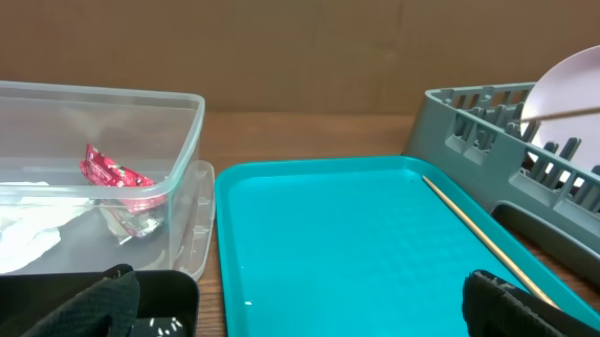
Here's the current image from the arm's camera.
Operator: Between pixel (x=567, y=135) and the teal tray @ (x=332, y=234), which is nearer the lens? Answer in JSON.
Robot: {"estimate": "teal tray @ (x=332, y=234)"}
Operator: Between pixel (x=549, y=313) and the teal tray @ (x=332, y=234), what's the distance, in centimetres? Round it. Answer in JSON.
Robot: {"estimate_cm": 29}
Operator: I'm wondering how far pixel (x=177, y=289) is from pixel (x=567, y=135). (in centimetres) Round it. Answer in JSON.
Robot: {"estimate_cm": 54}
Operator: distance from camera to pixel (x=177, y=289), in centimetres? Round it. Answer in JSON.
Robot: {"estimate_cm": 25}
